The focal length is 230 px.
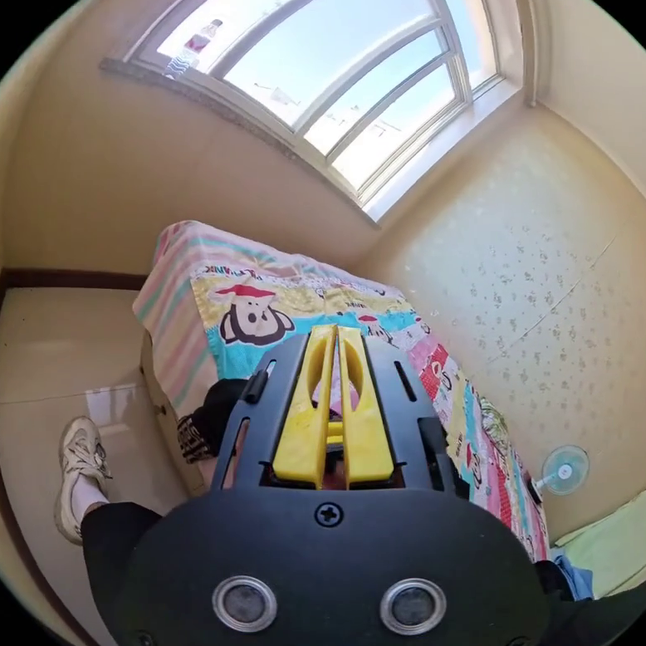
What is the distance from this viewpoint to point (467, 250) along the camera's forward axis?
1.467 m

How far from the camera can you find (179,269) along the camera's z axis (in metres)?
0.484

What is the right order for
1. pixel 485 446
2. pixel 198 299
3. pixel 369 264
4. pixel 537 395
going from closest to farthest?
pixel 198 299
pixel 485 446
pixel 537 395
pixel 369 264

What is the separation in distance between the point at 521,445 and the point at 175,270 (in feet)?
7.212

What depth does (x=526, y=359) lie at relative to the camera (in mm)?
1221

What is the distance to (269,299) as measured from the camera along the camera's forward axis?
561 millimetres

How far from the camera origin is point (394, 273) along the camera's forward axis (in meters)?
1.789

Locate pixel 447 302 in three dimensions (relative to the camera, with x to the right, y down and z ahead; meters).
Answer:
(0.912, -0.157, 1.559)

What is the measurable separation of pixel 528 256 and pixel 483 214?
455 mm

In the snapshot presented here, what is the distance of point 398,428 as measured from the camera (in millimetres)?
70

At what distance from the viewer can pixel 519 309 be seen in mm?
1262

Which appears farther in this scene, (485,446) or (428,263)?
(428,263)

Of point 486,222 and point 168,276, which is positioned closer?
point 168,276

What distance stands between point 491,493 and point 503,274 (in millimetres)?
1390

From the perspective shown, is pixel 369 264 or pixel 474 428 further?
pixel 369 264

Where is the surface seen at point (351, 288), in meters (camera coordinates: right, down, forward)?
(0.121, -0.148, 0.988)

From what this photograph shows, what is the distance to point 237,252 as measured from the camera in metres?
0.607

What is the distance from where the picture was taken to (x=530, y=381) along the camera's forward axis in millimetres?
1195

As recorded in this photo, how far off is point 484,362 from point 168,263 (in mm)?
1827

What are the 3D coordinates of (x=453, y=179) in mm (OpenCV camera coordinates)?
(1016, -1161, 1485)

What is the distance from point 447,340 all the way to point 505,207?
1114 mm

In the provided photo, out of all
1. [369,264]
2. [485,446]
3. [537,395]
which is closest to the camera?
[485,446]

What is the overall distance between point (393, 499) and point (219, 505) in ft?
0.144
